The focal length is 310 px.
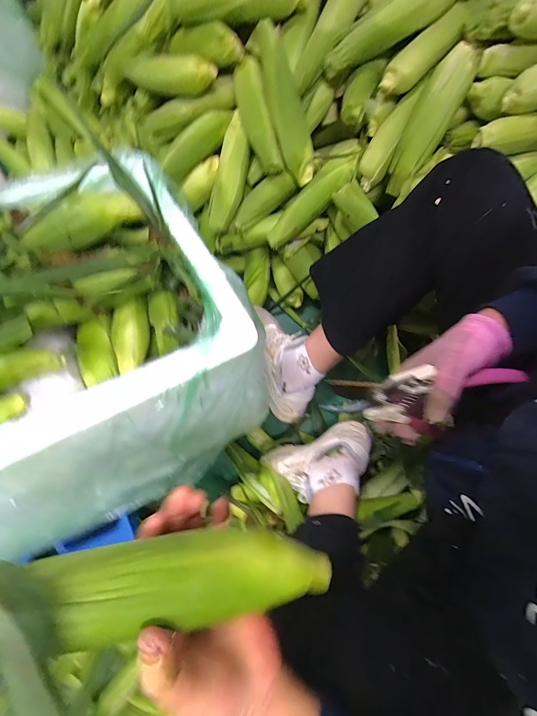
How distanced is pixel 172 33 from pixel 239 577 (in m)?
0.82

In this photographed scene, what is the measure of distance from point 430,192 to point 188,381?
1.449ft

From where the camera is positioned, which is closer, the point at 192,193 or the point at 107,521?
the point at 107,521

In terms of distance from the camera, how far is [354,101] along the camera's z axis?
584 millimetres

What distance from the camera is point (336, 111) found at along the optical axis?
638 millimetres

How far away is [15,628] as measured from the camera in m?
0.14

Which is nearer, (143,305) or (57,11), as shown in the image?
(143,305)

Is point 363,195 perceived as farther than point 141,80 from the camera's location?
No

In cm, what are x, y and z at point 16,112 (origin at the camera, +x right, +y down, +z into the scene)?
(-61.1, -59.4, 76.1)

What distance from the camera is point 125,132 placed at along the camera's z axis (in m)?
0.79

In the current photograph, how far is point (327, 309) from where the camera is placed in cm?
71.0

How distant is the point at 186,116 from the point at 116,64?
0.684 feet

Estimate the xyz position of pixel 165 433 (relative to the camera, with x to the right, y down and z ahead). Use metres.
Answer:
(-0.139, 0.102, 0.425)

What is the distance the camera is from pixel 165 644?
176mm

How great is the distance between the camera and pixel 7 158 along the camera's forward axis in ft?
2.75

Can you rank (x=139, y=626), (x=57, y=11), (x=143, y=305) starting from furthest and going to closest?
1. (x=57, y=11)
2. (x=143, y=305)
3. (x=139, y=626)

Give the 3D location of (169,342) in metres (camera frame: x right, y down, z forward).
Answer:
(-0.156, -0.025, 0.495)

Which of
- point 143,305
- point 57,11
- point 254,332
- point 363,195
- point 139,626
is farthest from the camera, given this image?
point 57,11

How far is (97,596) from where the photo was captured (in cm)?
17.5

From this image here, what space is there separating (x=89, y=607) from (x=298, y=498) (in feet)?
1.50

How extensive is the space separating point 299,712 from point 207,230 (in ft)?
2.24

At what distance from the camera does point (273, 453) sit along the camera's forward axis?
0.68 m

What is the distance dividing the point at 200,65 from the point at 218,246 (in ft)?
0.97
